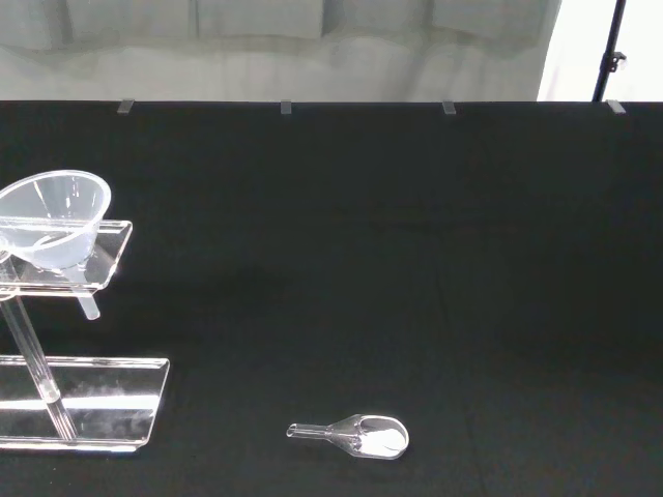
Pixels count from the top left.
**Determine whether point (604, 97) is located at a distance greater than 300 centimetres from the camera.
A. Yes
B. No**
B

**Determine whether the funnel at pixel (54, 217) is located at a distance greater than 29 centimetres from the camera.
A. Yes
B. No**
A

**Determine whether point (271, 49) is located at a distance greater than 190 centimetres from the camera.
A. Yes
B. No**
B

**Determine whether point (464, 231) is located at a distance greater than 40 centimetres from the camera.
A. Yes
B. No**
A

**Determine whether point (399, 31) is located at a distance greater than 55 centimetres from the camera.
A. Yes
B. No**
A

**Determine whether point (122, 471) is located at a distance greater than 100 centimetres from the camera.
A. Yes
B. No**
B

